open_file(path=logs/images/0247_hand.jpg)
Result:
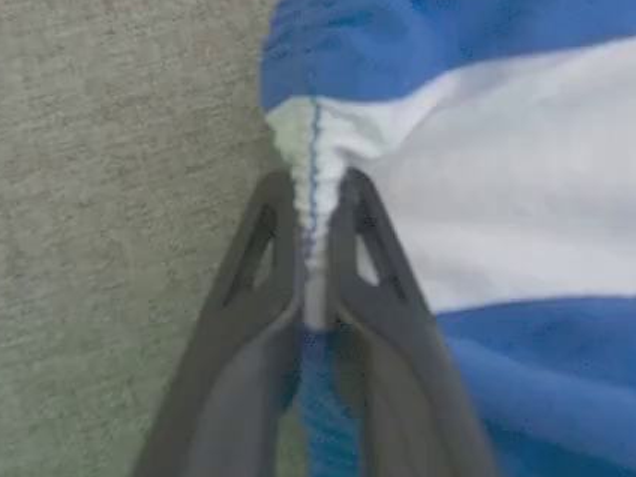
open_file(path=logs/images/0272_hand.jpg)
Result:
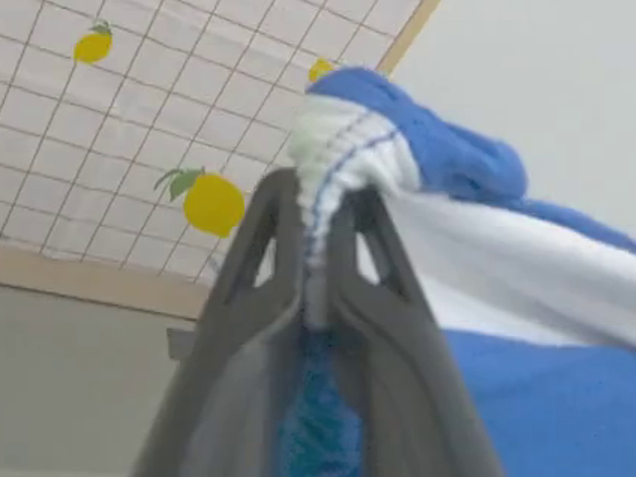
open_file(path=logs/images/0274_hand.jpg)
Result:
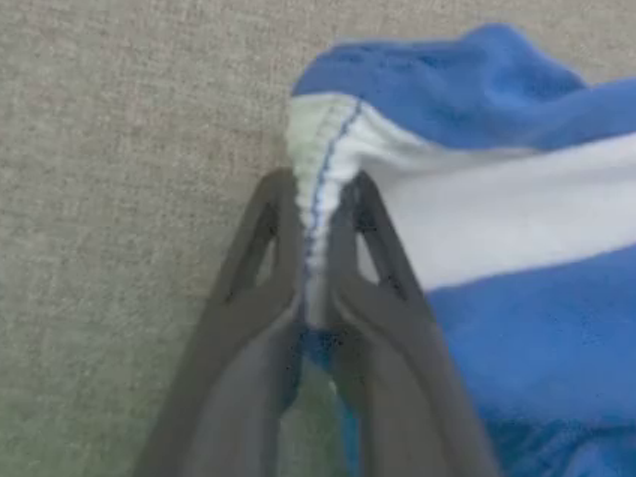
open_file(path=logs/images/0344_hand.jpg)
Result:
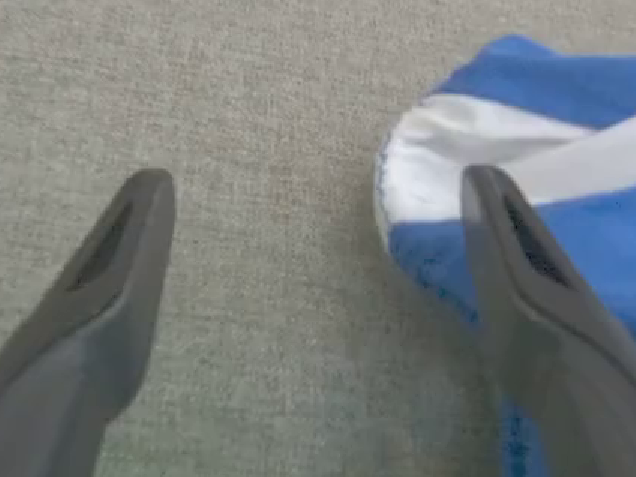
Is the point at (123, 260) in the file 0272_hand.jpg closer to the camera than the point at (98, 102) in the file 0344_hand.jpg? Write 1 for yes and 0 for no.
0
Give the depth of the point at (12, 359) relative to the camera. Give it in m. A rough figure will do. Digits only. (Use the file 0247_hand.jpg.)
0.11
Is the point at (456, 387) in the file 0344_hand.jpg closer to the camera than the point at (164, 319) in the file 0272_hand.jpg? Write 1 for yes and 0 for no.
1
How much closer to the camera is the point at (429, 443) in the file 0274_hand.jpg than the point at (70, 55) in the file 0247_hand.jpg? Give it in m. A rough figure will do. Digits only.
0.05
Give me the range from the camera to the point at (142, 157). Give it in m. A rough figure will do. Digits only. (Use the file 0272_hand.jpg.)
0.79
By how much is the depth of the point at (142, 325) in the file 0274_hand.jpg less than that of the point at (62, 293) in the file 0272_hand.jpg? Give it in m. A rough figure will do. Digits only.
0.80
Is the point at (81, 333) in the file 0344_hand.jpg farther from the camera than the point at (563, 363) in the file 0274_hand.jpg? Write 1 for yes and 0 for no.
0
